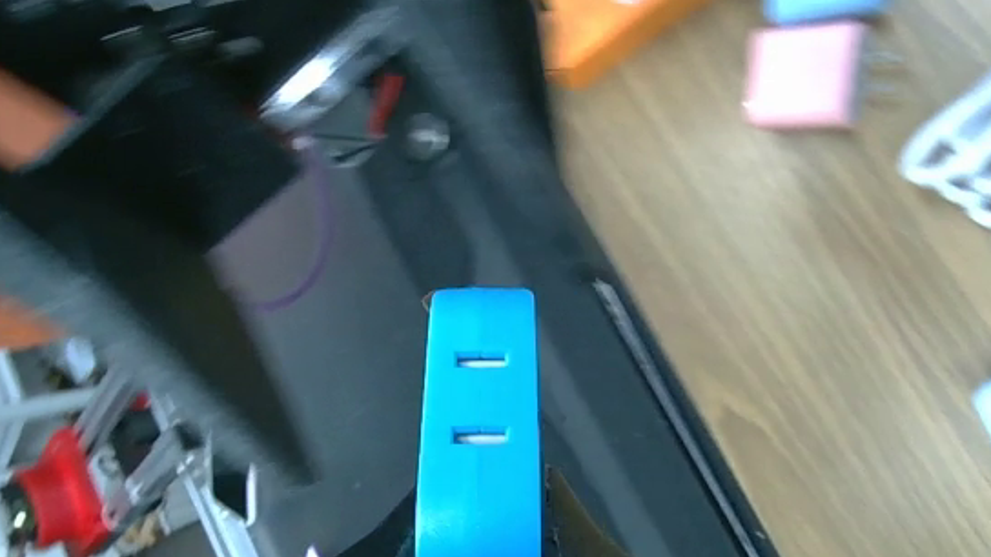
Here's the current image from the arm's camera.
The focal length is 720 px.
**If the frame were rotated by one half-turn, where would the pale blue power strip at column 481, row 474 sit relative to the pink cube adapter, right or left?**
right

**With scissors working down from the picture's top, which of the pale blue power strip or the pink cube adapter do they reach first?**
the pink cube adapter

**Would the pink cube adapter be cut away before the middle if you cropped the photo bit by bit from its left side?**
no

